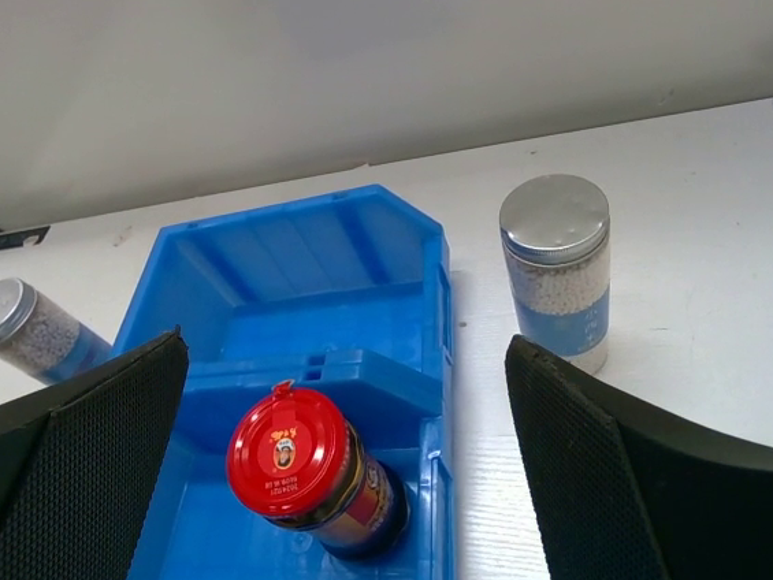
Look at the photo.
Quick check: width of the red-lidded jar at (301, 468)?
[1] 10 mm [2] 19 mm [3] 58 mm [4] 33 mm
3
